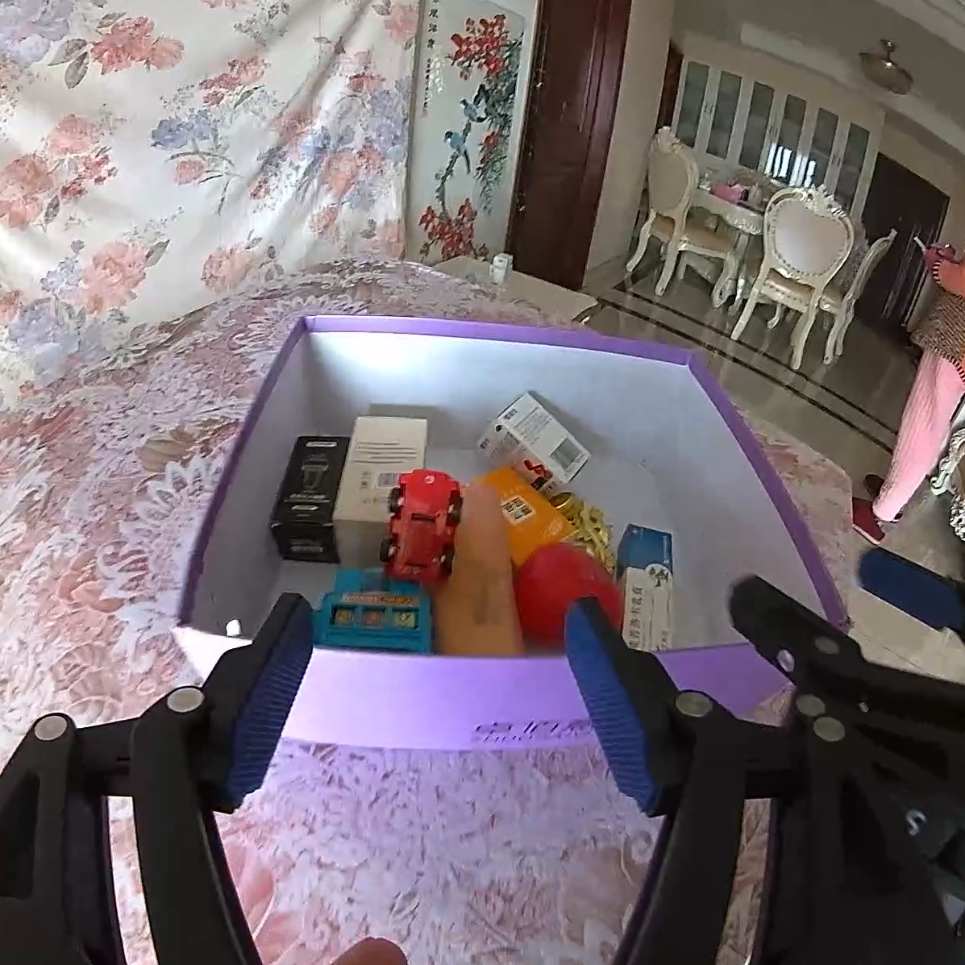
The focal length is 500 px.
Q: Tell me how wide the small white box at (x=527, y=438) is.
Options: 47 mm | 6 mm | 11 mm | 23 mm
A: 47 mm
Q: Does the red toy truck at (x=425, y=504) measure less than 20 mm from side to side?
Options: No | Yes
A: No
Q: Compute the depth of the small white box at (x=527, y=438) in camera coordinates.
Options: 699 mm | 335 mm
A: 335 mm
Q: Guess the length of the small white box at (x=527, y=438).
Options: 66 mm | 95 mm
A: 66 mm
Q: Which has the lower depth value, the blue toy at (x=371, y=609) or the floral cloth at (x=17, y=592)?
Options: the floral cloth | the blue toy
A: the blue toy
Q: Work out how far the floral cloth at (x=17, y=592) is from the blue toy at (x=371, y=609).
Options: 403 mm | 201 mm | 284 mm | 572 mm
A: 284 mm
